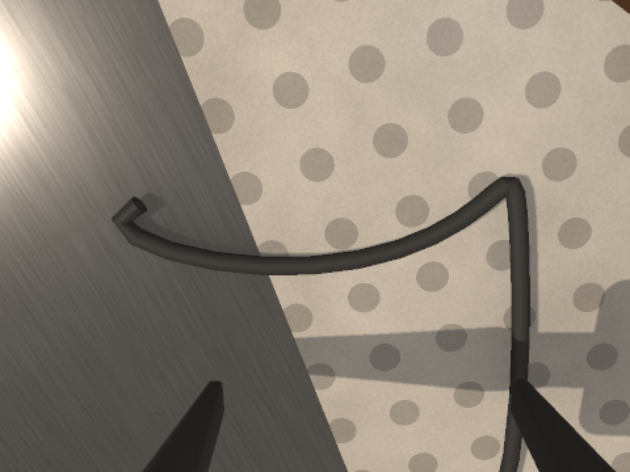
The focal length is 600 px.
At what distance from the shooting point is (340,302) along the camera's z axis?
0.554 feet

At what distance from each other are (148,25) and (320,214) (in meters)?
0.063

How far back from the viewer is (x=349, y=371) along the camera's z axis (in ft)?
0.577

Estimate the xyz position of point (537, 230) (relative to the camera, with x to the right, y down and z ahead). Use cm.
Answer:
(6.0, -0.2, 16.0)

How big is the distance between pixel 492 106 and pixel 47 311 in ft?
0.441

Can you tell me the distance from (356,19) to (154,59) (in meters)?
0.051

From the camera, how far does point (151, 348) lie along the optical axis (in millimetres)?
177

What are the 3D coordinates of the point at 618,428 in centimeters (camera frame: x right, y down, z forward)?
(9.2, 5.8, 17.9)

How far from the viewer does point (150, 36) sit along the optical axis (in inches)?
5.88

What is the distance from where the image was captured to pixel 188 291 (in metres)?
0.171

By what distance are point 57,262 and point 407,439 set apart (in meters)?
0.114

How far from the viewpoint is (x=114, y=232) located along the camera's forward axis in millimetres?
166

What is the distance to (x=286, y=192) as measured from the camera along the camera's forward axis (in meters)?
0.159

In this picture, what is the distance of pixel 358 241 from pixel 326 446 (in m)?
0.068

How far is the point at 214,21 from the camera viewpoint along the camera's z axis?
14.7cm

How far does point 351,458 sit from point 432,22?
128 millimetres

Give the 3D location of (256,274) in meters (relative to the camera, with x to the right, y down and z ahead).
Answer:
(-0.016, 0.010, 0.163)

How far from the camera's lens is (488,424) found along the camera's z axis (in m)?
0.180
